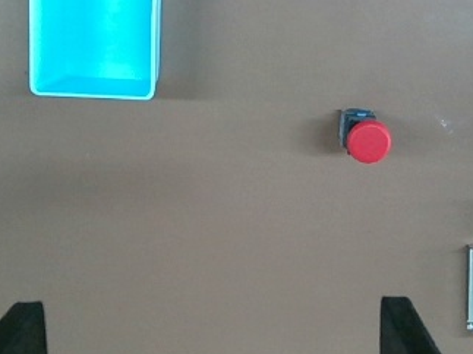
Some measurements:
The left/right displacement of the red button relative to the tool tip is 4 inches right.
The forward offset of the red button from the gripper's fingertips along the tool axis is 13 inches.
